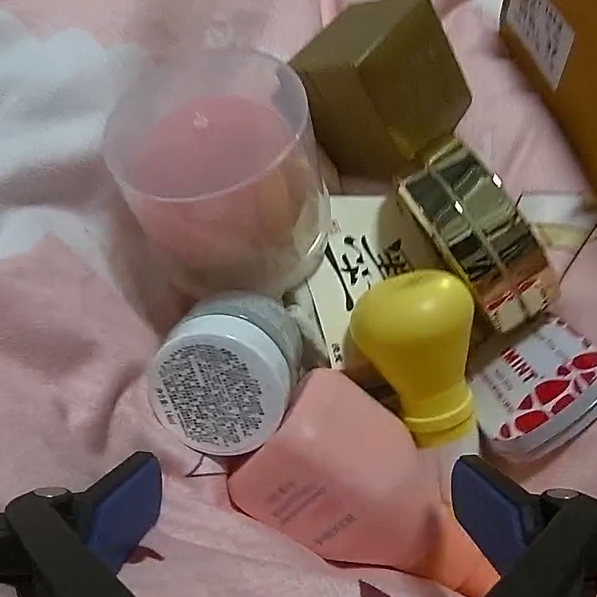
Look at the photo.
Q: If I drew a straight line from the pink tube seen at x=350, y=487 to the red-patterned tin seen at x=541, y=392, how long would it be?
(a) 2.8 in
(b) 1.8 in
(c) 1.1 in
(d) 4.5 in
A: a
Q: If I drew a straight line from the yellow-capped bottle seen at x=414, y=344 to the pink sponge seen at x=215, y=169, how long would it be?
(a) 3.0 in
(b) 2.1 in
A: a
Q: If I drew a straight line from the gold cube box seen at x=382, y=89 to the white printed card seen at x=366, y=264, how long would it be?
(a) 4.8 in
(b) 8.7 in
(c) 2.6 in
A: c
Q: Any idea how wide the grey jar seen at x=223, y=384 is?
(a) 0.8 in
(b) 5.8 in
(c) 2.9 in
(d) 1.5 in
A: d
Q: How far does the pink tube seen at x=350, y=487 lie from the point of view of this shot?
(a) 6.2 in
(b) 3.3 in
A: a
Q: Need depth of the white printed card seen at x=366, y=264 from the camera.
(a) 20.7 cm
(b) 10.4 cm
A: a
